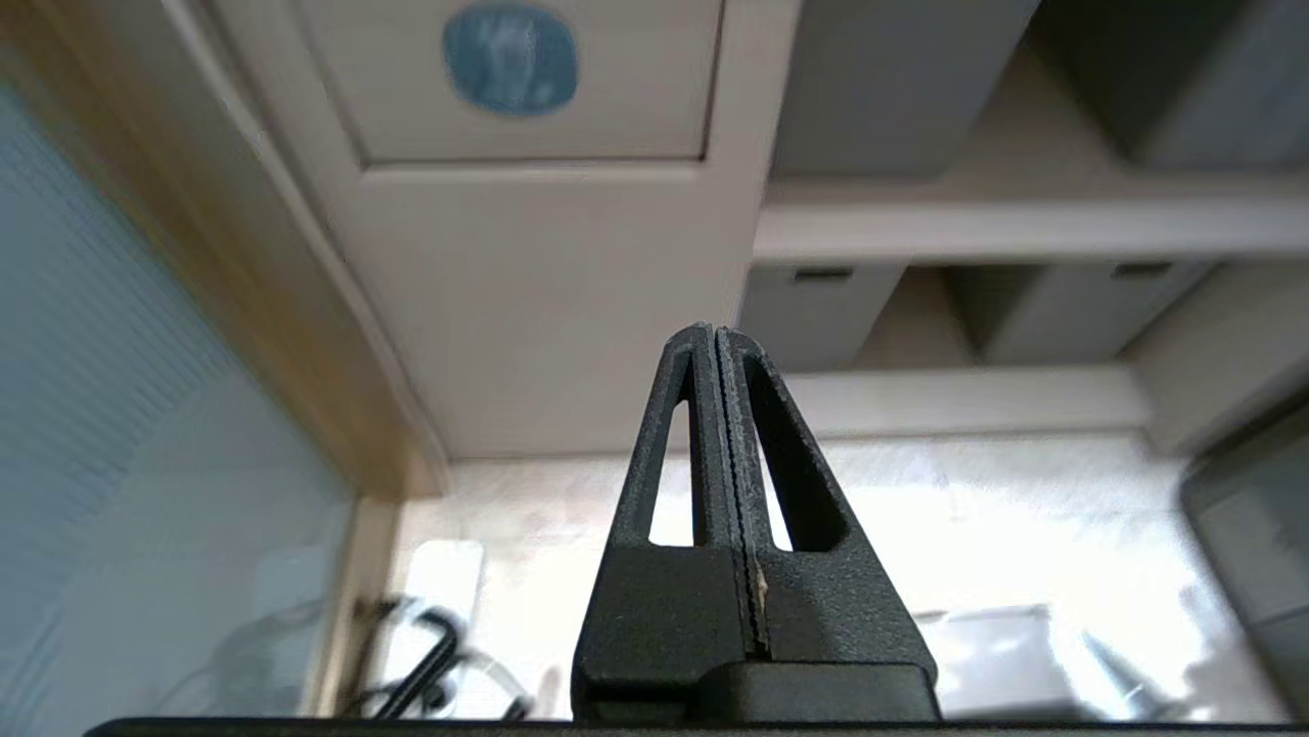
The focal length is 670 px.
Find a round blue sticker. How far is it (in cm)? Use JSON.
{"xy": [511, 49], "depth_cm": 50.1}
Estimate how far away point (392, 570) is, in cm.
95.3
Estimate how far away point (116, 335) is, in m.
0.483
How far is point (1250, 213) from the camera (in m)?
0.764
